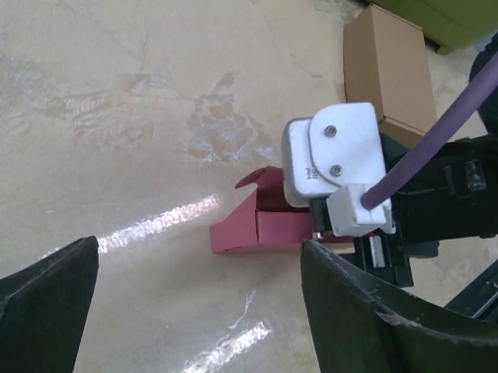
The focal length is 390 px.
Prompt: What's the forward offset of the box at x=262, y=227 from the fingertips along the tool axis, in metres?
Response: about 0.078 metres

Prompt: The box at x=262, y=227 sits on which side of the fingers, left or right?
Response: right

